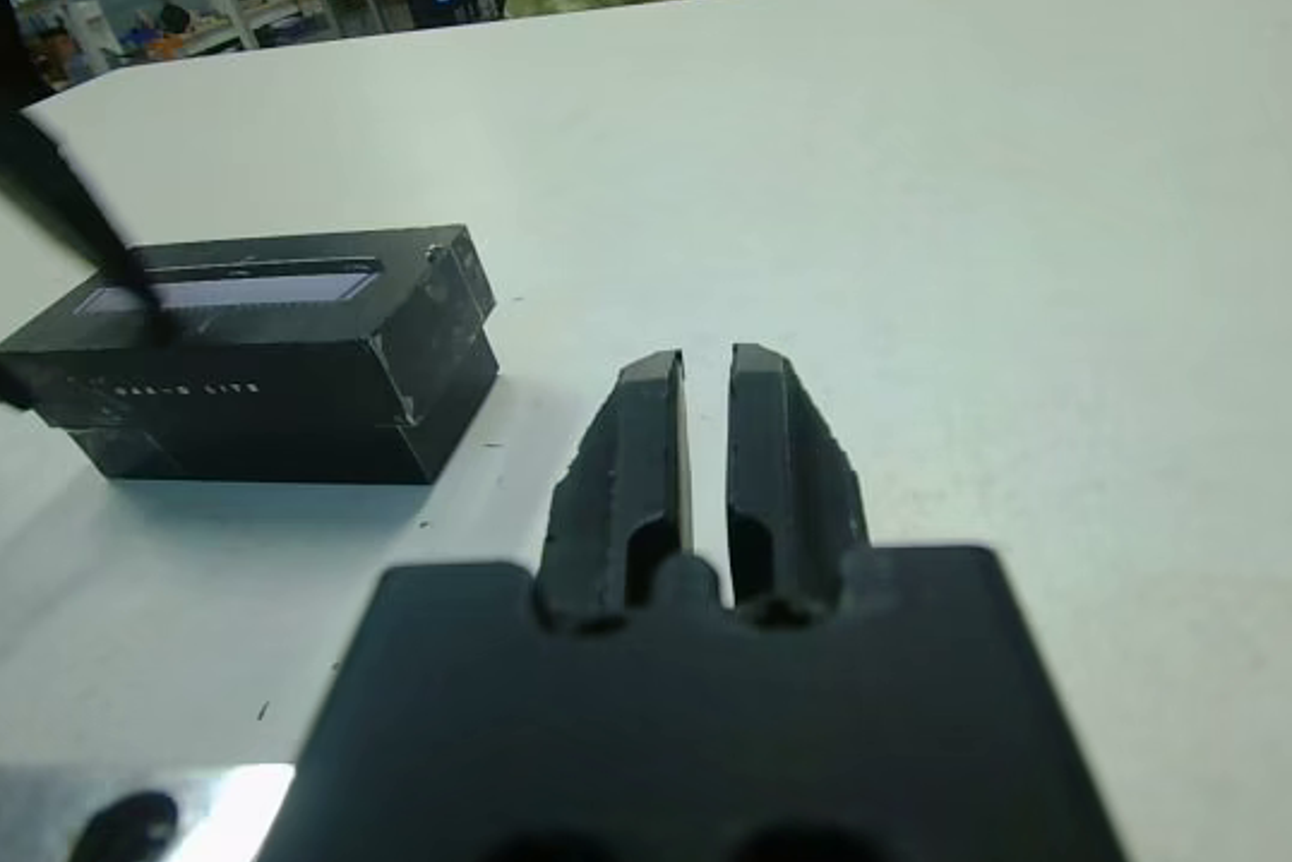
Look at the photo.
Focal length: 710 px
Is the width of the box above 3cm?
Yes.
What is the distance between the camera and the box (centimetres)? Leave out the unit.
17.0
